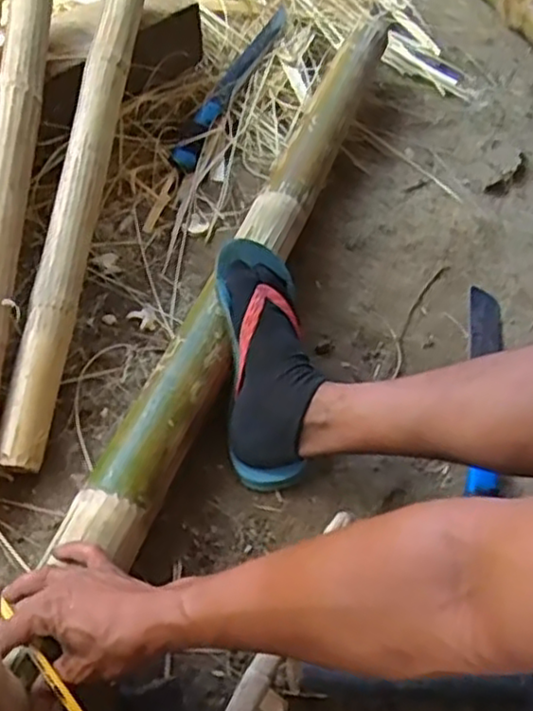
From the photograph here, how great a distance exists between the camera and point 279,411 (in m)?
0.668

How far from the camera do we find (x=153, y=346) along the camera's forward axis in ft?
2.677

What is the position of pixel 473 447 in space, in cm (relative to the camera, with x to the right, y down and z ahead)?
(17.1, 7.6, 57.2)

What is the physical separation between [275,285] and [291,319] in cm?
4.5

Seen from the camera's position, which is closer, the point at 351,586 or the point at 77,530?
the point at 351,586

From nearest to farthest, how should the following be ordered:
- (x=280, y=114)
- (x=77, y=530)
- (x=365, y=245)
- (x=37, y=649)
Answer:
(x=37, y=649)
(x=77, y=530)
(x=365, y=245)
(x=280, y=114)

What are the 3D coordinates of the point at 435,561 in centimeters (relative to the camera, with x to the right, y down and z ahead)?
(8.3, 10.1, 34.1)

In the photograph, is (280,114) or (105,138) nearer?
(105,138)

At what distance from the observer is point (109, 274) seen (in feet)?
2.852

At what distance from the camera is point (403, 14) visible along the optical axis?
4.332 feet

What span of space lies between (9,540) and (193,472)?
0.188 metres

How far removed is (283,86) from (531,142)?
1.482ft

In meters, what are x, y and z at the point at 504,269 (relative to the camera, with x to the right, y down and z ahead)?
(0.351, -0.128, 1.012)

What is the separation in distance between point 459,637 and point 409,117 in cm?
100.3

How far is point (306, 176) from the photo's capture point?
0.903 metres

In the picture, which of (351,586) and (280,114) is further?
(280,114)

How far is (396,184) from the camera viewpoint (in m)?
1.064

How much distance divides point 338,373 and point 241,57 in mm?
582

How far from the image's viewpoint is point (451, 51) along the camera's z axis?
1334mm

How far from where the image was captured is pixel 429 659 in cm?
35.1

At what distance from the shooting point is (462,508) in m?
0.352

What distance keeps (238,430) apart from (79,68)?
514mm

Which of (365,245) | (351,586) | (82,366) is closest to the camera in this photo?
(351,586)
